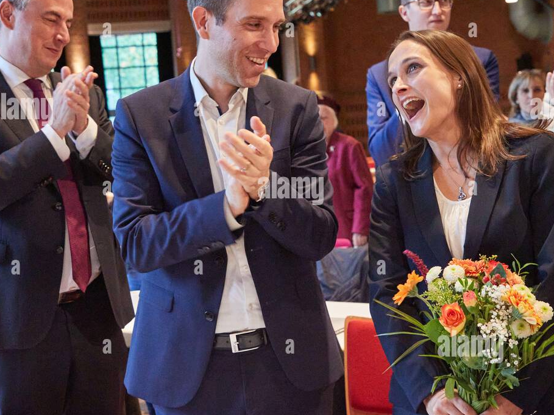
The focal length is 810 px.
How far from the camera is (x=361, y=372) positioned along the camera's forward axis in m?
2.66

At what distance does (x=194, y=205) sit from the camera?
70.7 inches

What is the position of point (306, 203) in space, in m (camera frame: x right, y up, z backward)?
(0.07, 0.01, -1.83)

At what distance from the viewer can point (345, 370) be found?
8.93ft

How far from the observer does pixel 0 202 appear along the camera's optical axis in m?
2.26

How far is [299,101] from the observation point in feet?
6.58

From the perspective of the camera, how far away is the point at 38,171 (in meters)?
2.25

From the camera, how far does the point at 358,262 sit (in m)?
4.24

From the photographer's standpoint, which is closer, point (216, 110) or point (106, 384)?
point (216, 110)

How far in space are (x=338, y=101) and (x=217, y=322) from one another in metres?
15.6

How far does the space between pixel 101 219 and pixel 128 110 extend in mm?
650

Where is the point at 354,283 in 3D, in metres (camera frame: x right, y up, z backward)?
(0.41, -0.40, -4.22)

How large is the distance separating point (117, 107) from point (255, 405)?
30.9 inches

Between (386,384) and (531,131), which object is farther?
(386,384)

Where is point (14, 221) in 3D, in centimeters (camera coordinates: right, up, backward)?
(-76, -4, -236)

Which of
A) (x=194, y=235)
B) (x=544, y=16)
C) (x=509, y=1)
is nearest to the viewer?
(x=194, y=235)

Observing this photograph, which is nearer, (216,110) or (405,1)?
(216,110)

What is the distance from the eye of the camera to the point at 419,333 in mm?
1846

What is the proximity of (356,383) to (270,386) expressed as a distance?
0.85m

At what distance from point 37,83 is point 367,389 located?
1445mm

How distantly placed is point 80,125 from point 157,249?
2.36 ft

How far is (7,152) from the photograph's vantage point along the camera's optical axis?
227 centimetres

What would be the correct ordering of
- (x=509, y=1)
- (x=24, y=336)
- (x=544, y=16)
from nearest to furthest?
(x=24, y=336) < (x=509, y=1) < (x=544, y=16)
